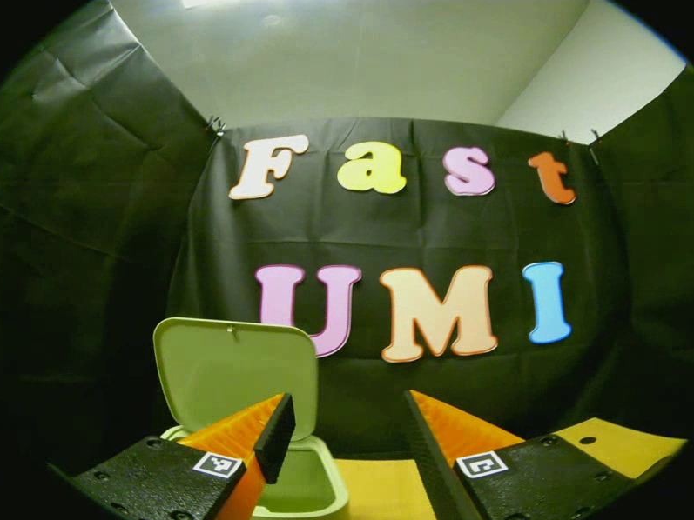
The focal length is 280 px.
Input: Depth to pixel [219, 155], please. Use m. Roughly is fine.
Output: 0.94 m
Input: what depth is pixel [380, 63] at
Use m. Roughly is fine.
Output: 1.41 m
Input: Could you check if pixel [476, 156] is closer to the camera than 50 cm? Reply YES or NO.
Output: NO
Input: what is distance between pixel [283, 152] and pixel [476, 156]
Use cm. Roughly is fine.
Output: 70 cm
